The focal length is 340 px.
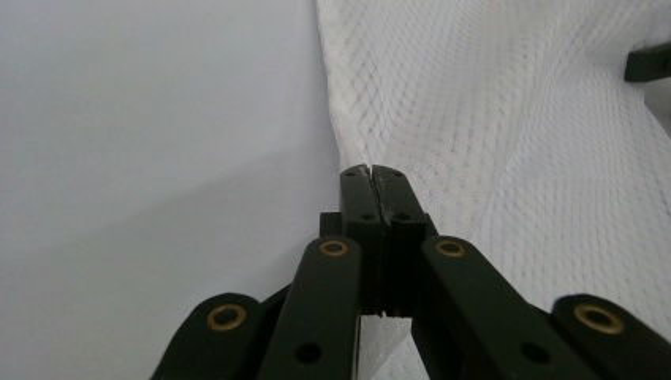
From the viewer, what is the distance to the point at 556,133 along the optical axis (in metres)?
0.215

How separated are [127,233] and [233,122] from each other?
56 mm

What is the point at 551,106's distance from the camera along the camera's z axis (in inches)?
8.81

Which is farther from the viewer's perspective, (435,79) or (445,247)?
(435,79)

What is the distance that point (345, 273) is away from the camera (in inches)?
2.67

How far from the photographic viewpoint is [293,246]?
12.9 centimetres

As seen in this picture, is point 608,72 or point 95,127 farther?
point 608,72

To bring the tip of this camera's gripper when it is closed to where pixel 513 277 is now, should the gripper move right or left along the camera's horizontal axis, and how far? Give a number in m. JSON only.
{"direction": "right", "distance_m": 0.073}

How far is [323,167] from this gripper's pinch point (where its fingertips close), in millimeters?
39

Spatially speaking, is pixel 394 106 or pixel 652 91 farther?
pixel 652 91

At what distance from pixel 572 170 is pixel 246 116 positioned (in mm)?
191

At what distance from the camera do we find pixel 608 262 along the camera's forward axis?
0.605 ft

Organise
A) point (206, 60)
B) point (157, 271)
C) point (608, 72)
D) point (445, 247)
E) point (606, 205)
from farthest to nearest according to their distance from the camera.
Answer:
point (608, 72) → point (606, 205) → point (206, 60) → point (157, 271) → point (445, 247)

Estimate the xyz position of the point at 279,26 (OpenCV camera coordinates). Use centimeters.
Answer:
(-2.7, -8.0, 16.6)

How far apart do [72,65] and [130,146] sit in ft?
0.127

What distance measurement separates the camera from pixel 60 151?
0.114m

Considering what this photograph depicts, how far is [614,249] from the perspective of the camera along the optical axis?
189mm

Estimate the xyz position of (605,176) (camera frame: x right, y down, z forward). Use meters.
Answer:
(0.168, -0.009, 0.212)

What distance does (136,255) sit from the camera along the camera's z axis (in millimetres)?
110

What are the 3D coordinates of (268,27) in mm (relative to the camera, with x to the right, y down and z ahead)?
(-32, -77, 163)

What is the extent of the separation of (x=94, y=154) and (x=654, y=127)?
342mm

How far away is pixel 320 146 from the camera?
0.149 meters

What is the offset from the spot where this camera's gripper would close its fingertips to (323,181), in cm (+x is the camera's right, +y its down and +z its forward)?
(-1.5, -0.6, 3.2)

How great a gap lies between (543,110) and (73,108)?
0.248 metres

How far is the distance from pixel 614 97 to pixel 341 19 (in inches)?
8.44

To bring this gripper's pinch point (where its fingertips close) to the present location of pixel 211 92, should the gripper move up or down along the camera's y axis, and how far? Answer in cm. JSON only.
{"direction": "up", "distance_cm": 4.2}

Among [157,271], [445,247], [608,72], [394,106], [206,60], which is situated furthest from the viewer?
[608,72]
